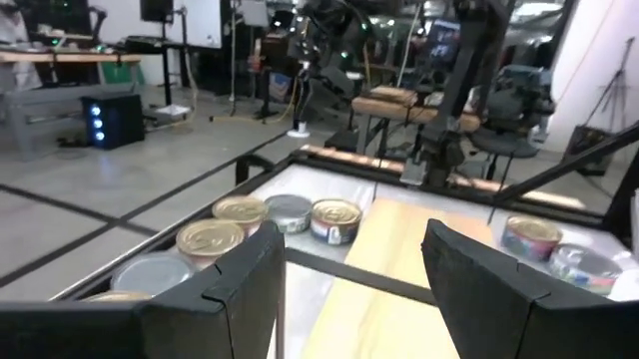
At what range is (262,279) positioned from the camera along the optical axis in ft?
0.26

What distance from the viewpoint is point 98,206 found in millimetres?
2479

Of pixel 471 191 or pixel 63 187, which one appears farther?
pixel 63 187

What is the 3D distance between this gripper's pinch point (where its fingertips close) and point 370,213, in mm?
462

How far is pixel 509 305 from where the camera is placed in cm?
6.3

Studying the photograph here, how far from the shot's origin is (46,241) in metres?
2.01

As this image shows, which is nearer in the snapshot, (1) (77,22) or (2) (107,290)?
(2) (107,290)

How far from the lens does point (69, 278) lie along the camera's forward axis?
5.681ft

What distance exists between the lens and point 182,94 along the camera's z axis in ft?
19.18

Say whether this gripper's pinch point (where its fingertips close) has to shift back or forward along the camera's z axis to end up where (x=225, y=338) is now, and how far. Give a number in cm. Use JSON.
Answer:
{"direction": "back", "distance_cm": 5.1}

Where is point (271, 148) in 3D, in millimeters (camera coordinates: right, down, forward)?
(-656, -446, 4112)

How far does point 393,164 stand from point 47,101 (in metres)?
3.93

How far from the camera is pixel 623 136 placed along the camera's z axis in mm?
638

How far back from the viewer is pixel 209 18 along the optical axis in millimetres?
4710

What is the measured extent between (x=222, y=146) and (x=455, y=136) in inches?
149.91

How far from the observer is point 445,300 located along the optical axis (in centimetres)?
8.9

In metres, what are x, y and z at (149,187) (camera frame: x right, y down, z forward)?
(-1.541, 0.043, 2.855)

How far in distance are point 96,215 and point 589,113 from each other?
5984 millimetres

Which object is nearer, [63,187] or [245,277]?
[245,277]

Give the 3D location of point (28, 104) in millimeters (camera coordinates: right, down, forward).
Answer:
(-2948, -792, 3201)

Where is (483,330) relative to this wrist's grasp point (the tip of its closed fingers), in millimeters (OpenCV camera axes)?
(26, 14, -38)

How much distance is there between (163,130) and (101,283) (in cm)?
472.9

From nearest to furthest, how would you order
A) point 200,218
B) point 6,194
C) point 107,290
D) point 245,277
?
point 245,277 < point 107,290 < point 200,218 < point 6,194

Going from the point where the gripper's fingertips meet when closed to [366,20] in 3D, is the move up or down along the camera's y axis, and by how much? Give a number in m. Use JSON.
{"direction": "up", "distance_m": 0.299}

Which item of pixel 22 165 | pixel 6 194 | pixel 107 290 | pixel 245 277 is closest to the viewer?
pixel 245 277

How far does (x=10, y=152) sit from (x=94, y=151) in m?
0.73

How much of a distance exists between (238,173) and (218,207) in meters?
0.30
